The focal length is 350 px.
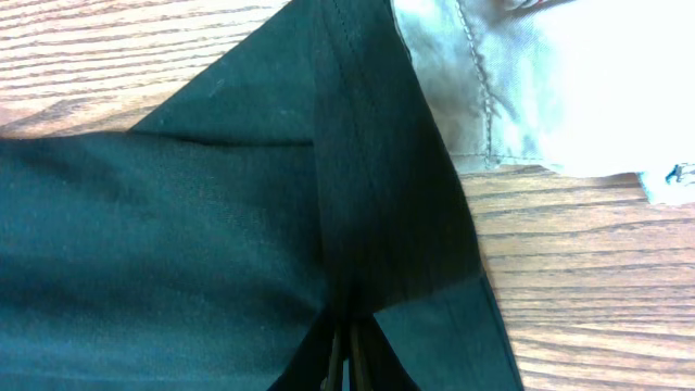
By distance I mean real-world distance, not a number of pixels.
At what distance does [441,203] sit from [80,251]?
19.4 centimetres

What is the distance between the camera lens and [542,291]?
0.530ft

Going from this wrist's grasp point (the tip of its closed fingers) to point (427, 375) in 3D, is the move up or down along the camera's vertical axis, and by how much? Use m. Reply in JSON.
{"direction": "down", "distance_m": 0.058}

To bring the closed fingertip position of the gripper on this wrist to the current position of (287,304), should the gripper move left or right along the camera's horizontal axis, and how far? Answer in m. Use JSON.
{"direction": "left", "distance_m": 0.029}

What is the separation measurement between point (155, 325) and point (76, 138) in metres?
0.107

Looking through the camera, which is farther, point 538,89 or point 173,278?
point 173,278

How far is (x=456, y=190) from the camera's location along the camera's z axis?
0.504 feet

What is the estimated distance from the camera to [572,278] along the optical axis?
15.8 centimetres

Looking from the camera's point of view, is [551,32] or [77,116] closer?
[551,32]

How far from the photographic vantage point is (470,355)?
6.85 inches

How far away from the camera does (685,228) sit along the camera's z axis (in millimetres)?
144

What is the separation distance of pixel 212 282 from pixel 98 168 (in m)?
0.083

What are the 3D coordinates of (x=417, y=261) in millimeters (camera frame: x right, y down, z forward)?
(34, 31, 163)

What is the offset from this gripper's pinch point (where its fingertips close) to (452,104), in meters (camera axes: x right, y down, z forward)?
(0.035, -0.064, 0.019)

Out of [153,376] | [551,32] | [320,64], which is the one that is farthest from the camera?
[153,376]

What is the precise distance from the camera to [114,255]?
0.190m

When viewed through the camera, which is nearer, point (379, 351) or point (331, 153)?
point (379, 351)

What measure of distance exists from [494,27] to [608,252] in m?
0.115

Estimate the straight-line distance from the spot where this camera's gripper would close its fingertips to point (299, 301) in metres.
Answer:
0.091

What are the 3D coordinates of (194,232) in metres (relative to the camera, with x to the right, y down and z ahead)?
(-0.076, 0.020, 0.178)

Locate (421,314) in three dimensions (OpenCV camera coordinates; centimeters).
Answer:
(3.8, 5.9, 17.1)

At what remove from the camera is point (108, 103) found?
0.567 feet

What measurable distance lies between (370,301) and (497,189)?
0.079 meters

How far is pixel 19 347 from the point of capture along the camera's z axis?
0.684ft

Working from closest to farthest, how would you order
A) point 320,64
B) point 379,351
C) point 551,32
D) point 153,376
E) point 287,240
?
point 379,351
point 551,32
point 320,64
point 287,240
point 153,376

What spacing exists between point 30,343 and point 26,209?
0.271 ft

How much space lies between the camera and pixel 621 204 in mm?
146
